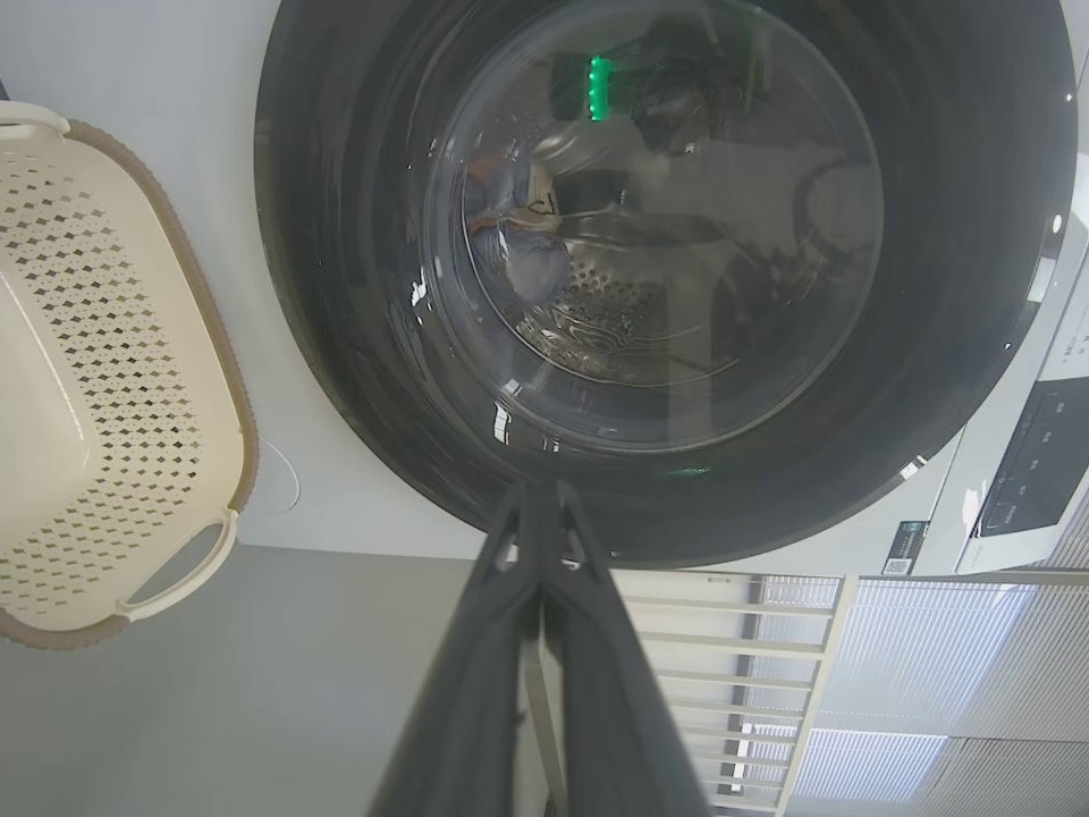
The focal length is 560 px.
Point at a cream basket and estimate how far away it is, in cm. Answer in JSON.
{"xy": [43, 440], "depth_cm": 42.5}
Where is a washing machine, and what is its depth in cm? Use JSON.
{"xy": [734, 259], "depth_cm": 39.0}
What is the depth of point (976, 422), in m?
0.390
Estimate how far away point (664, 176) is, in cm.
37.9
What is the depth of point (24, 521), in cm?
40.0
